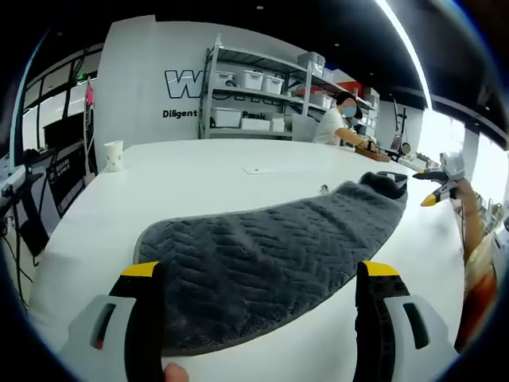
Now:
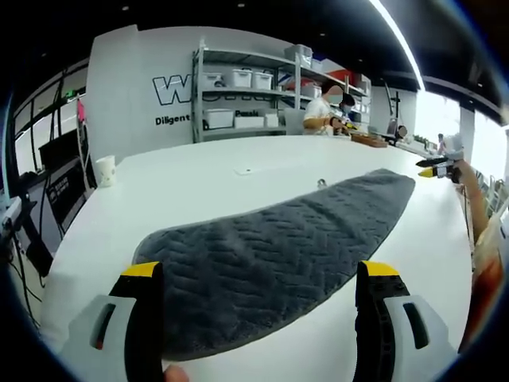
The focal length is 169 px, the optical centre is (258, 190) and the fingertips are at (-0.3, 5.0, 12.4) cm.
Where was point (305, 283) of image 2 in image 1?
[311, 280]
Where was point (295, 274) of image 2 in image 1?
[302, 270]
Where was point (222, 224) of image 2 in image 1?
[229, 218]
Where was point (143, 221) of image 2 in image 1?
[147, 209]
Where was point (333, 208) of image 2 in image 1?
[335, 213]
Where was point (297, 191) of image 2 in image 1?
[301, 194]
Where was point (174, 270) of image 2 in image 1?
[180, 261]
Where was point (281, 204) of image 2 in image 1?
[286, 205]
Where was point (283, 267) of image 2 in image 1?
[290, 264]
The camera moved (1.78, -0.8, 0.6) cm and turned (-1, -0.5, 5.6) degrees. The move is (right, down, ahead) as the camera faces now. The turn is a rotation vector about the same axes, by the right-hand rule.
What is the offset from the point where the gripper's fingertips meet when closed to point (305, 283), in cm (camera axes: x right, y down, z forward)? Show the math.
Match in image 1: (311, 280)
Lens distortion: too large to triangulate
Estimated depth ≈ 14.5 cm
Right of the camera ≈ 4.7 cm
Down from the camera ≈ 9.2 cm
Offset = (right, down, depth) − fingertips = (4.7, 9.2, 14.5) − (-0.3, 5.0, 12.4) = (5.0, 4.2, 2.1) cm
Would closing now pinch that exact spot? no
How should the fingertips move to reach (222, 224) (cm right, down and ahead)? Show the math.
Match in image 1: (229, 218)
Lens distortion: too large to triangulate
Estimated depth ≈ 23.3 cm
Right of the camera = (x − centre x) × depth ÷ focal length = (222 − 258) × 23.3 ÷ 169 = -5.0 cm
Down from the camera = (y − centre y) × depth ÷ focal length = (224 − 190) × 23.3 ÷ 169 = 4.7 cm
Offset = (right, down, depth) − fingertips = (-5.0, 4.7, 23.3) − (-0.3, 5.0, 12.4) = (-4.7, -0.3, 10.9) cm
Would closing now pinch that exact spot? no
